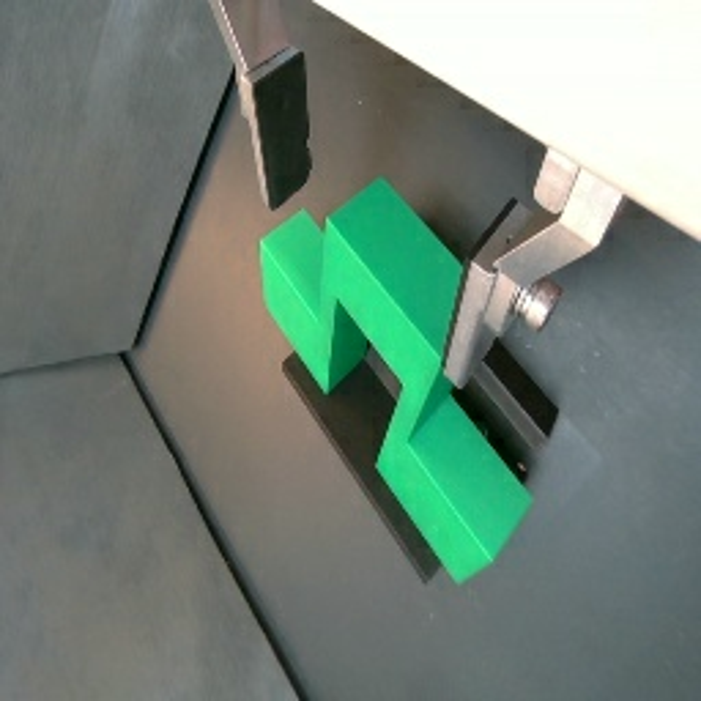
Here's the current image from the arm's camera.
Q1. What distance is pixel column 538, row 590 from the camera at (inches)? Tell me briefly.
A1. The camera is 8.7 inches from pixel column 538, row 590.

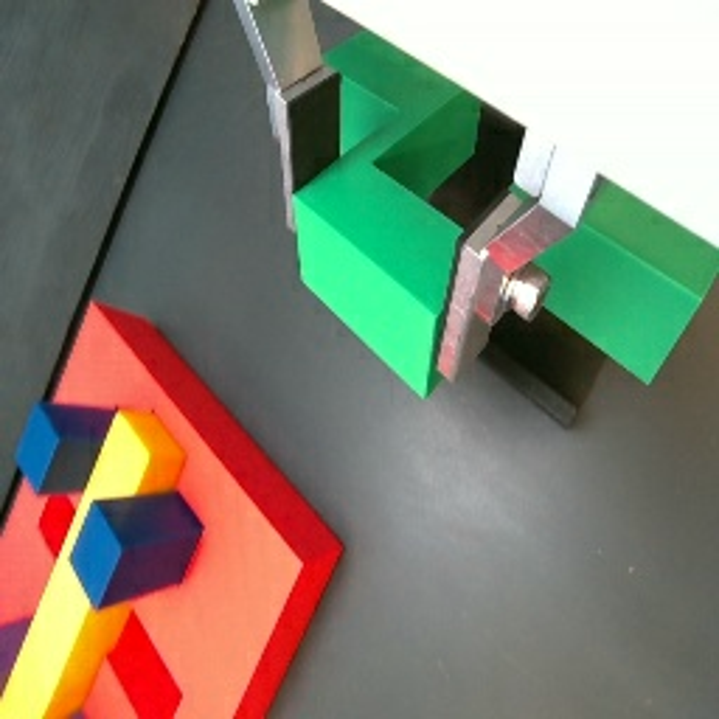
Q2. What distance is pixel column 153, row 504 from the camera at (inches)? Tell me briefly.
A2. The camera is 10.0 inches from pixel column 153, row 504.

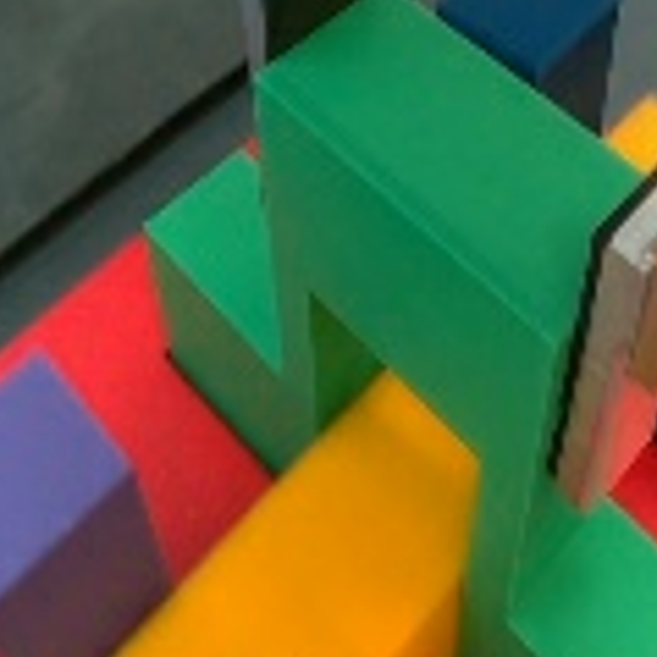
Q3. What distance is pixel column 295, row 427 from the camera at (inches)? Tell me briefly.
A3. The camera is 7.4 inches from pixel column 295, row 427.

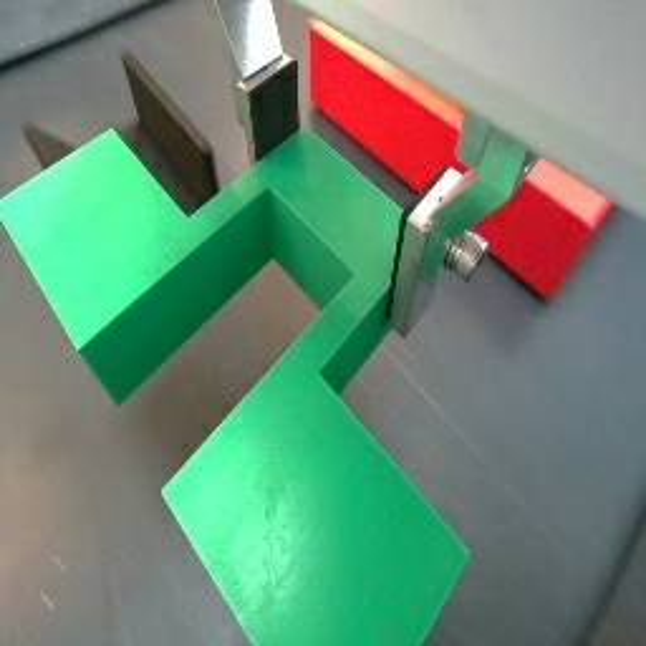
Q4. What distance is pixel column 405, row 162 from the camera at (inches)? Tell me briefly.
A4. The camera is 11.6 inches from pixel column 405, row 162.

